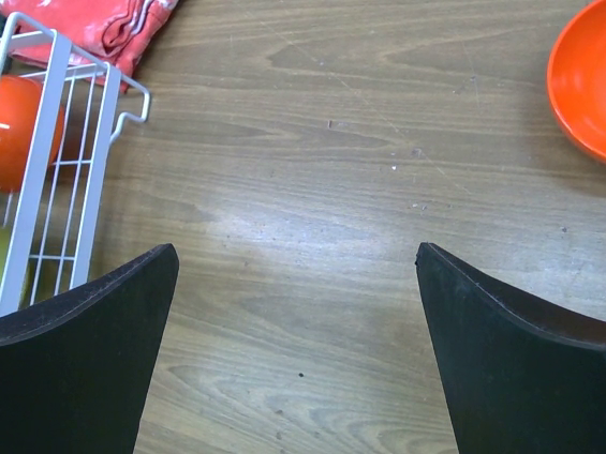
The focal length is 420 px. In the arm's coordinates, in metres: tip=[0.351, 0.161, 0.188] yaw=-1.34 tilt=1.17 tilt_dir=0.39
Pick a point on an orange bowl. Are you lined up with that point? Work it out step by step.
Orange bowl: at (601, 58)
Going straight down, the gripper lands at: (383, 285)
Gap right in the image ≈ 0.150 m
Gap up in the image ≈ 0.132 m
Image right, in the arm's axes = (cos(yaw), sin(yaw)) = (cos(-1.34), sin(-1.34)) = (0.229, -0.973)
Image up, in the arm's axes = (-sin(yaw), cos(yaw)) = (0.973, 0.229)
Move = gap right × image right + gap up × image up = 0.150 × (0.229, -0.973) + 0.132 × (0.973, 0.229) = (0.163, -0.116) m
Target = tip + move = (0.351, 0.161) + (0.163, -0.116) = (0.514, 0.045) m
Length of the move = √(0.163² + (-0.116)²) = 0.200 m
Lined up (within 0.02 m)? 0.200 ≥ 0.02, so no
